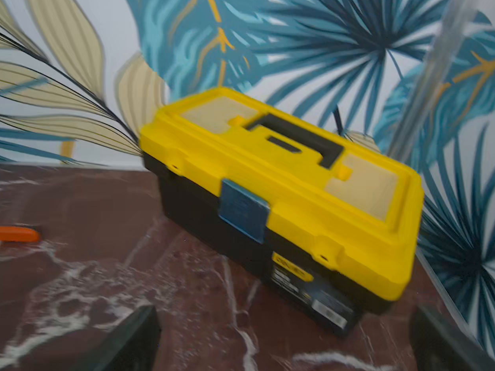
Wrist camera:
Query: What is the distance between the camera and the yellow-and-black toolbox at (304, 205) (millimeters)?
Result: 273
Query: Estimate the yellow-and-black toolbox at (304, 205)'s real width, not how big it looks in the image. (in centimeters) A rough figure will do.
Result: 22
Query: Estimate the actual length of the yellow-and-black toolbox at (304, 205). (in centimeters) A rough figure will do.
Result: 34
